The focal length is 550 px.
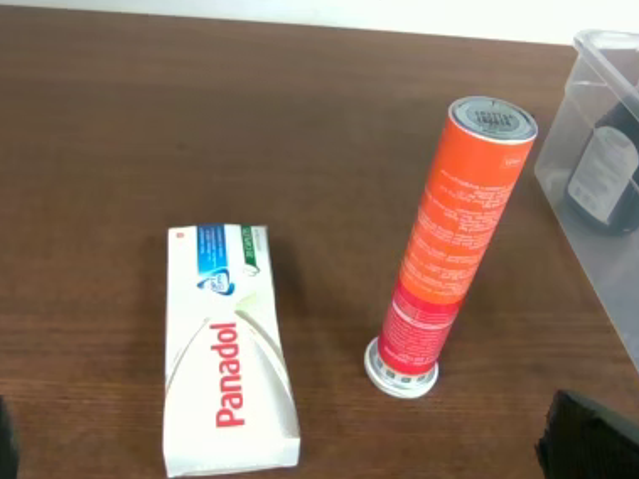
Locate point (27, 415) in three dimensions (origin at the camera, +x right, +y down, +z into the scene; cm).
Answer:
(-12.3, 7.4, 22.2)

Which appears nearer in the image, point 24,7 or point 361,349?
point 361,349

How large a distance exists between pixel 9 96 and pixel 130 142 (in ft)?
0.37

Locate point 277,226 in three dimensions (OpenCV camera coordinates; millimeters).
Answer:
(-26, -8, 331)

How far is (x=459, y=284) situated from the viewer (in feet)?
0.69

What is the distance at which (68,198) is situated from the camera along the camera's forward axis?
0.33m

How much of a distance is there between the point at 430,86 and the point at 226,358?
0.35 m

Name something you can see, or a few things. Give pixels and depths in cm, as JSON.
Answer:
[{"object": "orange tube", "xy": [452, 238], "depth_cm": 19.2}, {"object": "white Panadol box", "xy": [225, 349], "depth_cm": 22.6}]

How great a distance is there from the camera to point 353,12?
563 millimetres

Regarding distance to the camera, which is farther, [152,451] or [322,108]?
[322,108]

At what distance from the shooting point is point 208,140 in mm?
390

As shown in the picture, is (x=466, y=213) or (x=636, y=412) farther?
(x=636, y=412)

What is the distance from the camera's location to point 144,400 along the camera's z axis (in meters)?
0.24

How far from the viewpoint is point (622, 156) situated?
308 mm

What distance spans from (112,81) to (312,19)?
0.23m

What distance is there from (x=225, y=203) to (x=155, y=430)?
0.15 metres

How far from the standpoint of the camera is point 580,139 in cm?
35.1

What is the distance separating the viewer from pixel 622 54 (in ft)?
1.14
